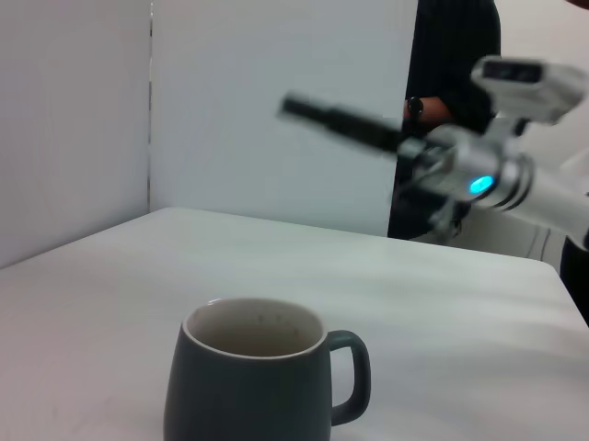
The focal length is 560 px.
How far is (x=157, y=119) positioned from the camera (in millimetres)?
908

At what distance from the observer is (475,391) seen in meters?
0.428

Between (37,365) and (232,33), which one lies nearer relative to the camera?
(37,365)

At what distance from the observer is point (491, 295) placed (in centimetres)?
64.1

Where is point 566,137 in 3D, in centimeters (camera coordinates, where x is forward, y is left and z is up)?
(187.0, -91.8, 28.4)

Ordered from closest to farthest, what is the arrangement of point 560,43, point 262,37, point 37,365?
point 37,365 < point 262,37 < point 560,43

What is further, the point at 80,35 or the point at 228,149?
the point at 228,149

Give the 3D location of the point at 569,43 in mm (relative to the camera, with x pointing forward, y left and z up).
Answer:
(1818, -902, 578)

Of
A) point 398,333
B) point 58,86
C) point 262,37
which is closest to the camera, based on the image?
point 398,333

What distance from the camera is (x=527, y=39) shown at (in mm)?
1837

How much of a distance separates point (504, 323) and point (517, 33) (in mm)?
1554

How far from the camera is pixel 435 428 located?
0.378 meters

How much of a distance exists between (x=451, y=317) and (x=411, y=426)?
21.3cm

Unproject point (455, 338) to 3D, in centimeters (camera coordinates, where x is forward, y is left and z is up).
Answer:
(52.0, -15.4, -10.7)

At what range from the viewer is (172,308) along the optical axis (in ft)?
1.776

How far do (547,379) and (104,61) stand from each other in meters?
0.646

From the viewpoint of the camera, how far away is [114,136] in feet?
2.656

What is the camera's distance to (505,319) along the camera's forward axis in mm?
575

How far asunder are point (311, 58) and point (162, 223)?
13.17 inches

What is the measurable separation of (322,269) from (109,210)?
0.342 m

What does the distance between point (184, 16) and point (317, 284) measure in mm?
480

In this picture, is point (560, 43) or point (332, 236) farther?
point (560, 43)

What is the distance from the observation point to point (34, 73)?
2.073 ft
